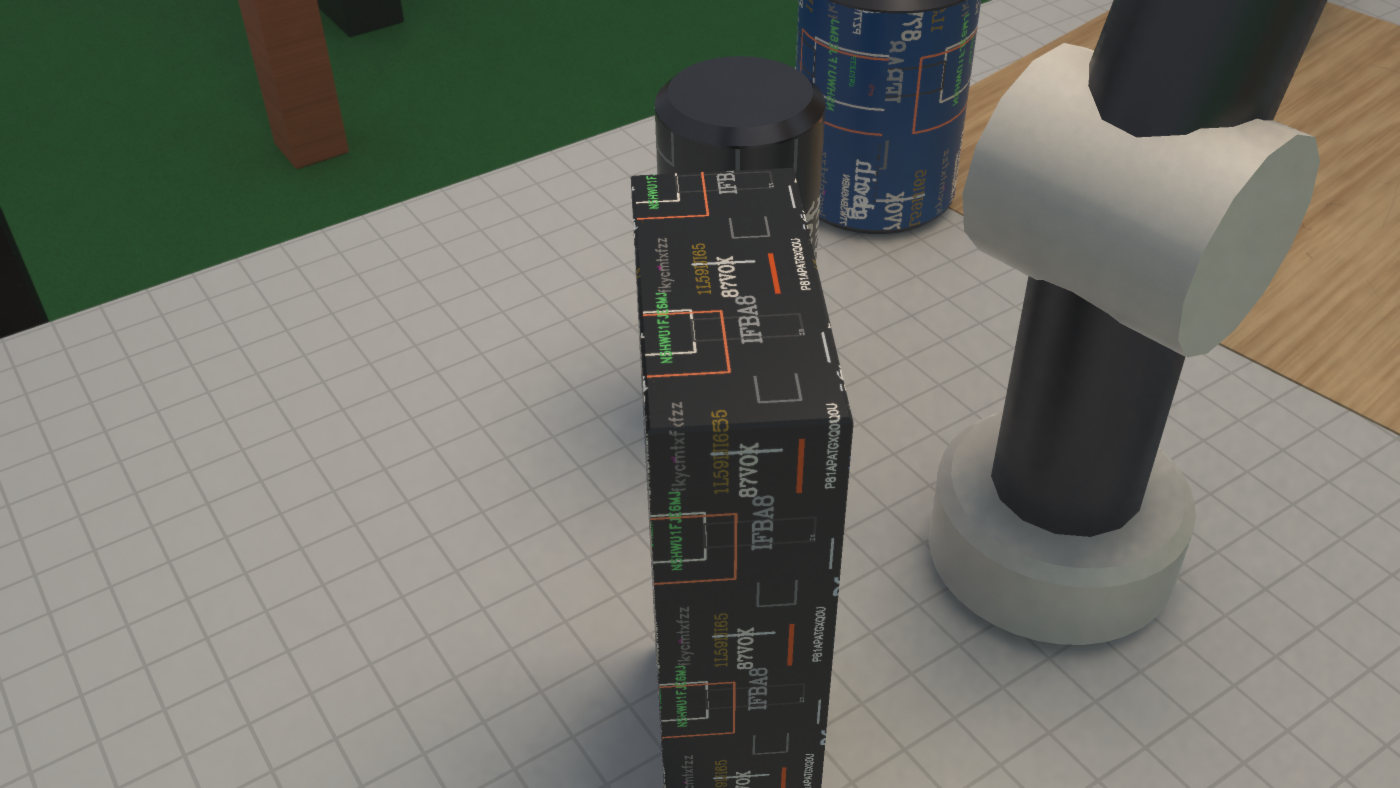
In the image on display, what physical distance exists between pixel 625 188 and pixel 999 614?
290mm

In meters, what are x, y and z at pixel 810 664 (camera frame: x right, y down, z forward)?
(0.024, 0.058, 0.287)

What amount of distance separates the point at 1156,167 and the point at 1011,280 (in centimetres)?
24.2

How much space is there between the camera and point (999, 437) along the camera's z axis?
41.1 centimetres

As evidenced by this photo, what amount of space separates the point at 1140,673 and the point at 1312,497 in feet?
0.354

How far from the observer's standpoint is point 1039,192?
337mm

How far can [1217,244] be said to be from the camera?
0.314 meters

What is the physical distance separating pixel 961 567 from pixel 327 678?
0.655 ft

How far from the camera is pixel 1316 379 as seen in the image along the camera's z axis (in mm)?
508

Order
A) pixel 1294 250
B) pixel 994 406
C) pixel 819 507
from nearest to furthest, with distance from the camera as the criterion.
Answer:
pixel 819 507 → pixel 994 406 → pixel 1294 250

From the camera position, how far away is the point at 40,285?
5.706ft

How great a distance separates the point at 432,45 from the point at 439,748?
2.006 m

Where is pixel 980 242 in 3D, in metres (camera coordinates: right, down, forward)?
(0.077, -0.042, 0.365)

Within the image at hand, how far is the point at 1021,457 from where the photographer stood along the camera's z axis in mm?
398

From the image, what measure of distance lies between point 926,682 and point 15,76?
87.04 inches

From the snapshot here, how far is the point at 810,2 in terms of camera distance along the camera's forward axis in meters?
0.531

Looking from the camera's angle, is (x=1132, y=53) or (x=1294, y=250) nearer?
(x=1132, y=53)

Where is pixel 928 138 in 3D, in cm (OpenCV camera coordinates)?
(9.5, -10.6, 55.3)

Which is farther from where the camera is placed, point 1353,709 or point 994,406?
point 994,406

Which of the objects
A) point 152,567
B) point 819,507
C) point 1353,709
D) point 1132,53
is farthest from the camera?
point 152,567

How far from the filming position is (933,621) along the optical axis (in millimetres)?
424

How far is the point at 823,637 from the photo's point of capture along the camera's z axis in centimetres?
28.2

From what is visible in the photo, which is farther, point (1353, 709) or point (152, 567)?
point (152, 567)
